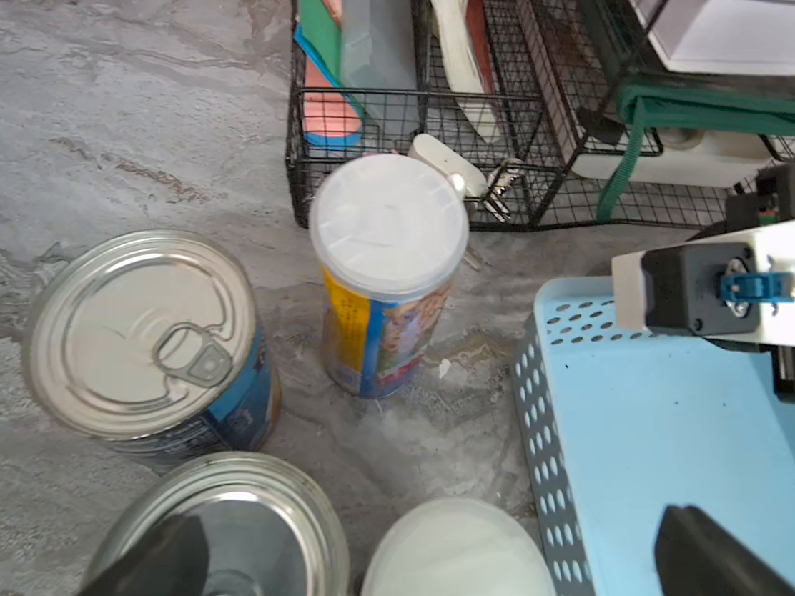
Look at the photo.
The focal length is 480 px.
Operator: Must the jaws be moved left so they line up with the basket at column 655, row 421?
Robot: no
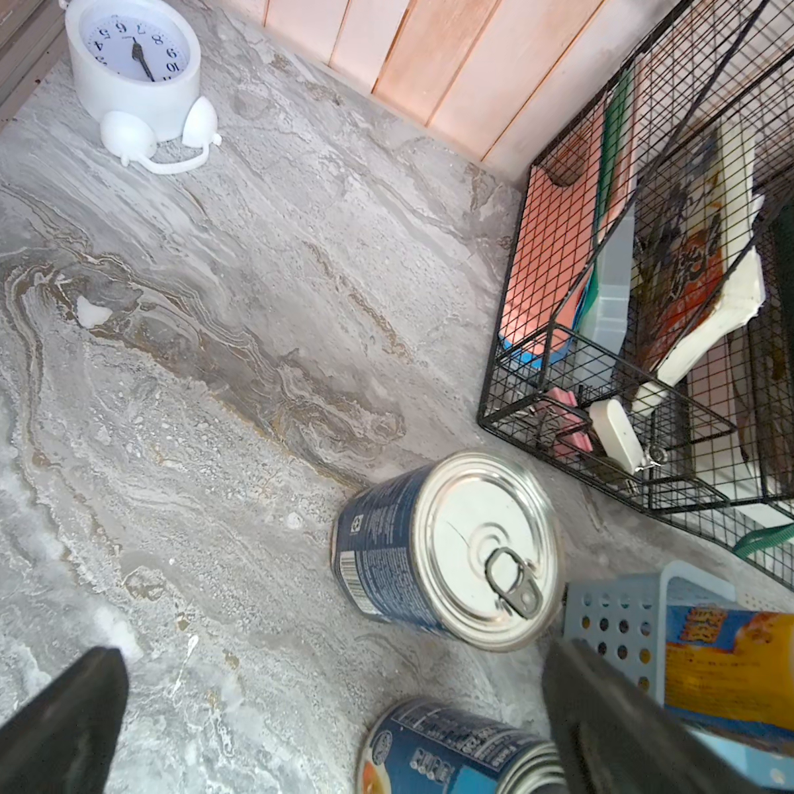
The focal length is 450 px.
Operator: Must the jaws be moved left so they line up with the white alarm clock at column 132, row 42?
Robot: yes
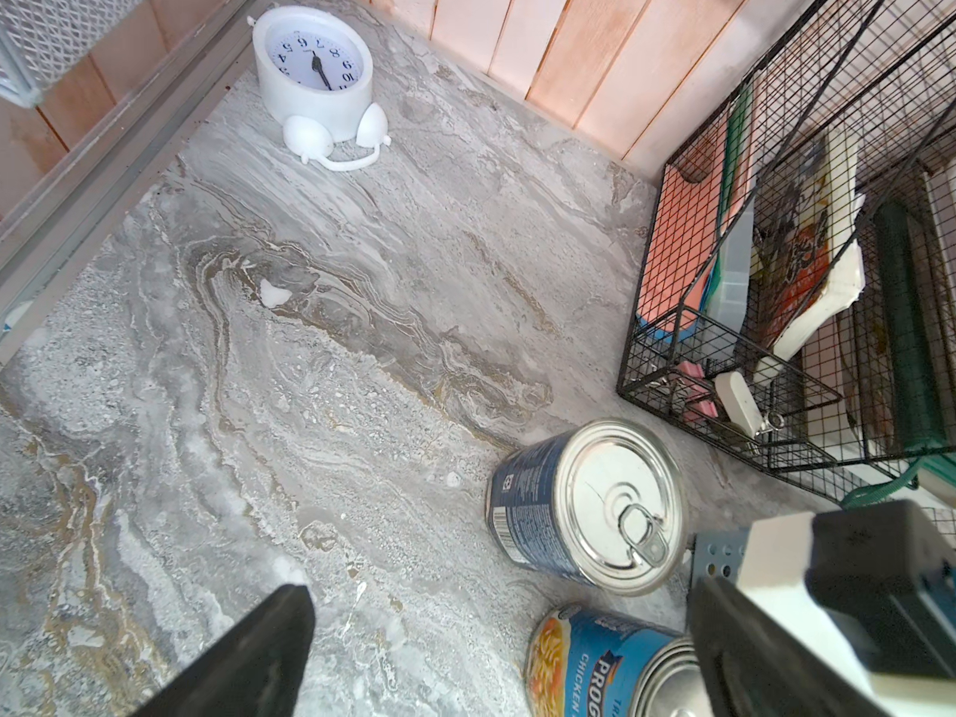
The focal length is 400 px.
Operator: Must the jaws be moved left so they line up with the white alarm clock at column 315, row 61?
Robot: yes
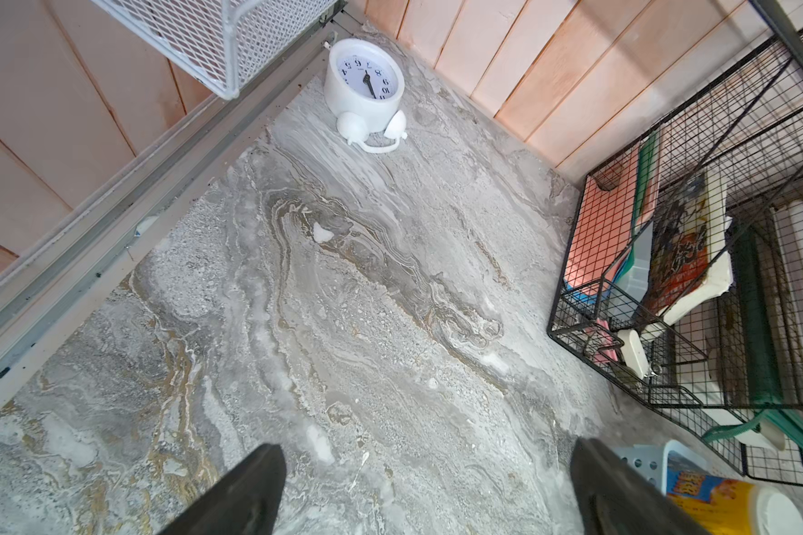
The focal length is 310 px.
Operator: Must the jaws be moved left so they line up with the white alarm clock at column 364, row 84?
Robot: yes
